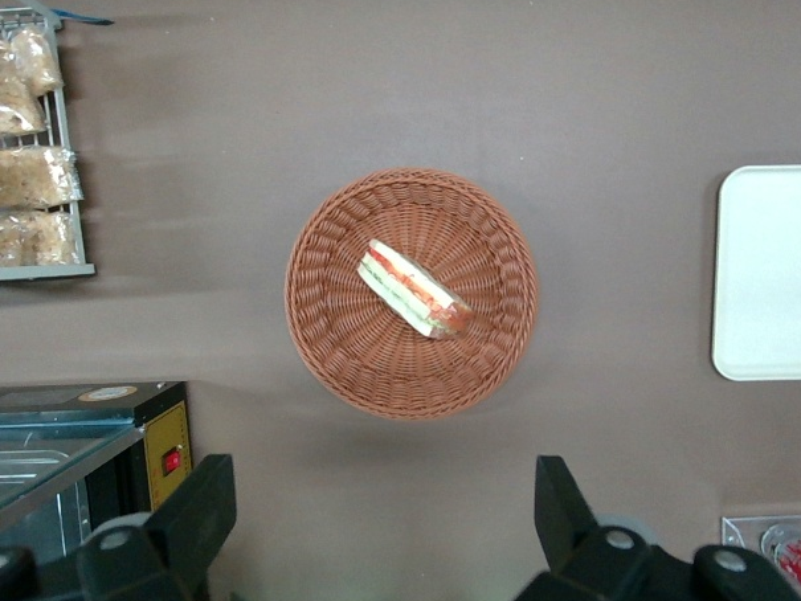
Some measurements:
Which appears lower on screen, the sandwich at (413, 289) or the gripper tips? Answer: the gripper tips
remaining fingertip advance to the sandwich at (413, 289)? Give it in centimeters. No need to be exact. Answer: 39
